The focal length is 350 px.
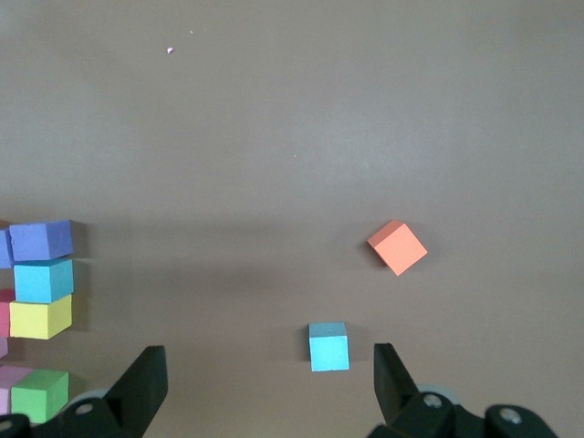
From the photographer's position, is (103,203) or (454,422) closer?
(454,422)

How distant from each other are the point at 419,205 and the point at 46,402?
0.720m

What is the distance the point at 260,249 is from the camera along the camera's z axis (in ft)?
2.008

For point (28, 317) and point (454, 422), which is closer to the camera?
point (454, 422)

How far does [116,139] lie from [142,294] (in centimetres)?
27.4

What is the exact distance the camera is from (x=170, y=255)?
0.618m

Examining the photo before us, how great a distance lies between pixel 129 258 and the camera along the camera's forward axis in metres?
0.621

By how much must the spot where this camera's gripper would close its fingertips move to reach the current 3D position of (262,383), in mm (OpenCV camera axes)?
(-47, 239, 479)

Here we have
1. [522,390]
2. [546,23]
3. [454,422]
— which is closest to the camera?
[454,422]

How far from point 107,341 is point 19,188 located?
312 millimetres

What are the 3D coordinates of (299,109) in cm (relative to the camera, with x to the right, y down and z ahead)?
(0.9, -18.2, 58.1)

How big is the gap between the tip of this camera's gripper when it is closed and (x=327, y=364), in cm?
45.2

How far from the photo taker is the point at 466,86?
569 mm

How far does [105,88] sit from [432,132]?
55.0 cm

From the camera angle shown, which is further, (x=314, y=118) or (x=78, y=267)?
(x=78, y=267)

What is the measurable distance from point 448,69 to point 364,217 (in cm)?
27.4

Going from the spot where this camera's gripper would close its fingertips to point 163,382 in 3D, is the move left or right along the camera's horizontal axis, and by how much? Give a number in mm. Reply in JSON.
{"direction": "left", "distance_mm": 45}

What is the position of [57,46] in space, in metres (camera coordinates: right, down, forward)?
(-0.393, -0.289, 0.580)

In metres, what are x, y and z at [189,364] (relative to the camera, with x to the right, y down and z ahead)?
(-0.192, 0.264, 0.642)

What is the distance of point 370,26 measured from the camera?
56.3cm

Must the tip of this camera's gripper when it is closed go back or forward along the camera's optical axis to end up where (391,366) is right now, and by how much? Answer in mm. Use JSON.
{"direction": "back", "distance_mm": 38}

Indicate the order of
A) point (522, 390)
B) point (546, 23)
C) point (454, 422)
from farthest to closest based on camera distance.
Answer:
1. point (522, 390)
2. point (546, 23)
3. point (454, 422)

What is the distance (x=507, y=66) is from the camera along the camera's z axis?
563mm

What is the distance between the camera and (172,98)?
58.5 cm

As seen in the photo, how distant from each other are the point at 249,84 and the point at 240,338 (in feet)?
1.440

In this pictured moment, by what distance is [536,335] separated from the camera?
2.024 feet

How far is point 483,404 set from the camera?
63.5cm
